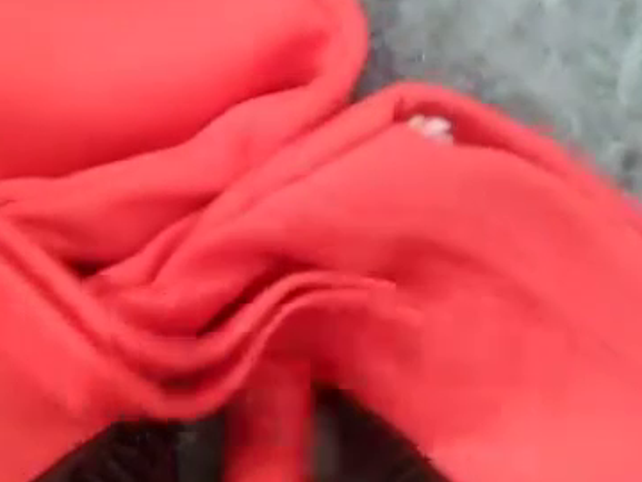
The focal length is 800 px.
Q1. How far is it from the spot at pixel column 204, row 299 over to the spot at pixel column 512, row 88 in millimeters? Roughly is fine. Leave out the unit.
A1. 48

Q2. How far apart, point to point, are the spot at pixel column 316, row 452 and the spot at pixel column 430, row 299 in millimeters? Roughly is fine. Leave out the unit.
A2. 28

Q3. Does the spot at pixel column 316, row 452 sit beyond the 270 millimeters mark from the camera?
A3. No

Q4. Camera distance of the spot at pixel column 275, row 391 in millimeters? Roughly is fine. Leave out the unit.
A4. 117

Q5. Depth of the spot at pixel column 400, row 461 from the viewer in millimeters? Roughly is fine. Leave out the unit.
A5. 108

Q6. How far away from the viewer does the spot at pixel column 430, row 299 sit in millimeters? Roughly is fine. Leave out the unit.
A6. 112

